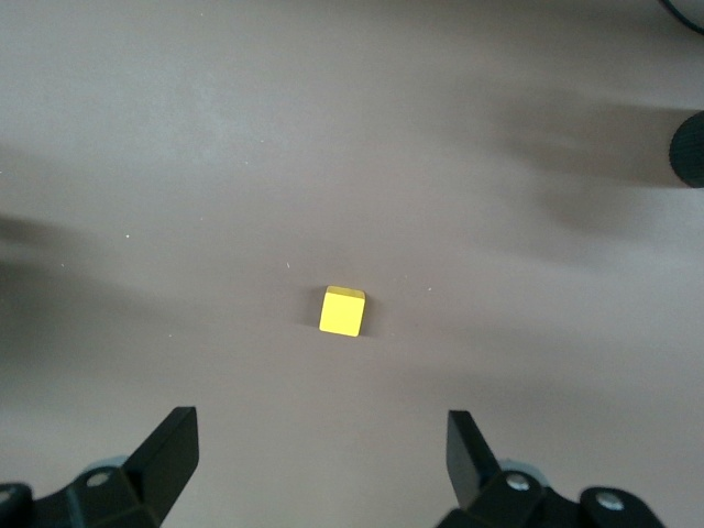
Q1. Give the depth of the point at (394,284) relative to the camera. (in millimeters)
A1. Approx. 573 mm

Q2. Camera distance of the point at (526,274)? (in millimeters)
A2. Approx. 566 mm

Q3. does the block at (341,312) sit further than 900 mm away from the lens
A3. No

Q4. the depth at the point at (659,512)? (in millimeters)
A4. Approx. 608 mm

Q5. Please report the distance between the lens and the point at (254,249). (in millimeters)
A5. Approx. 572 mm

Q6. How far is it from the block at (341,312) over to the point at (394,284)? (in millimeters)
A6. Approx. 89 mm

